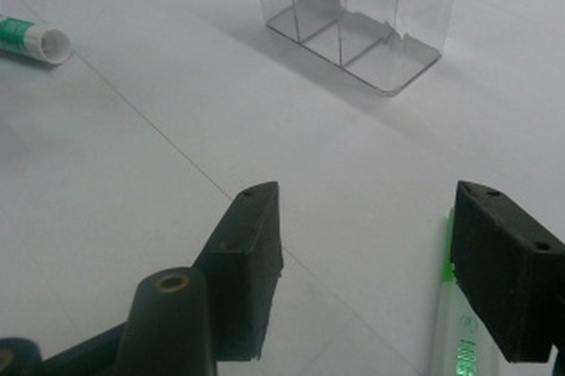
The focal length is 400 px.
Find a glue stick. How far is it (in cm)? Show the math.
Pixel: (11, 35)
Opposite edges: (3, 52), (13, 17)
Size in the image = sqrt((13 - 3)^2 + (52 - 17)^2) = 36 px
Real size ≈ 2.6 cm
Depth = focal length * real size / size in the image = 400 * 2.6 / 36 = 28.9 cm
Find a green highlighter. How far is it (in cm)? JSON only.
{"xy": [456, 362], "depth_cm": 14.8}
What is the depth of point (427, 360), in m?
0.162
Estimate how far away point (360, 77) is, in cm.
25.9
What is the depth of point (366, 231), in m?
0.197
